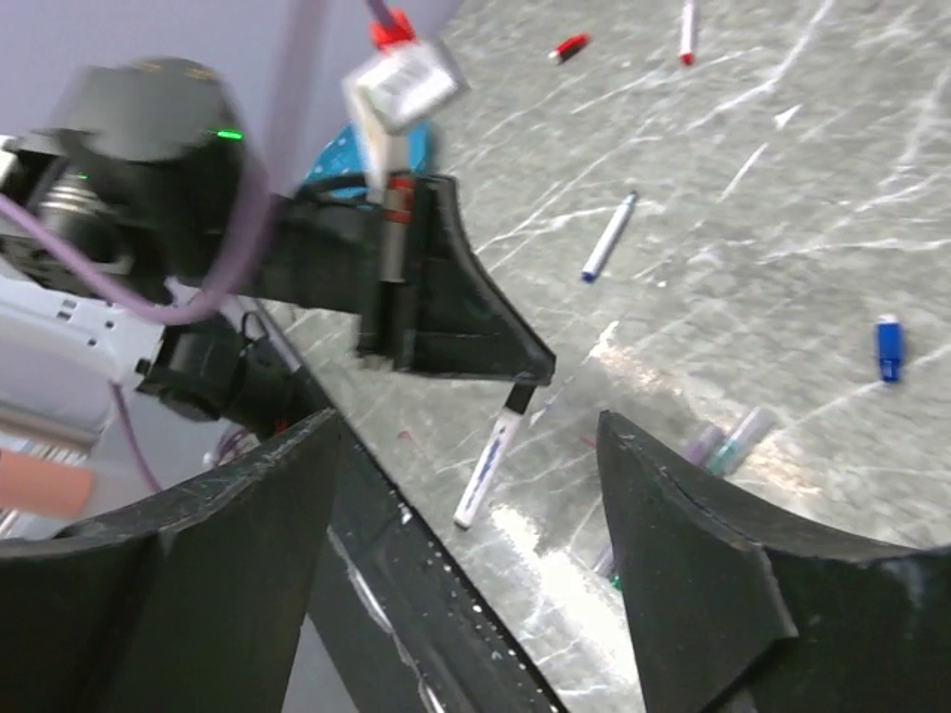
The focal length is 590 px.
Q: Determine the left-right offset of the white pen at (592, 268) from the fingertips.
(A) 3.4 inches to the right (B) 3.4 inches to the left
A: (A)
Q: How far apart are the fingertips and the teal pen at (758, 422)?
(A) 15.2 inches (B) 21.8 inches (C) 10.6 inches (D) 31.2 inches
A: (C)
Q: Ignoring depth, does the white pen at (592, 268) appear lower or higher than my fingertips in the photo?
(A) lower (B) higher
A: (B)
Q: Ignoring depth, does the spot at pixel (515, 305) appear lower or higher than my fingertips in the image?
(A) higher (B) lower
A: (A)
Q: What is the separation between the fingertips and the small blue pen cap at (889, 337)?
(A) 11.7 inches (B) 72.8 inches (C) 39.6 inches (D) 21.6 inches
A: (A)
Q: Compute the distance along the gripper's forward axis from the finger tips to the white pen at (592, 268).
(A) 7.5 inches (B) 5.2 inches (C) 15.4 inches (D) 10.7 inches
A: (D)
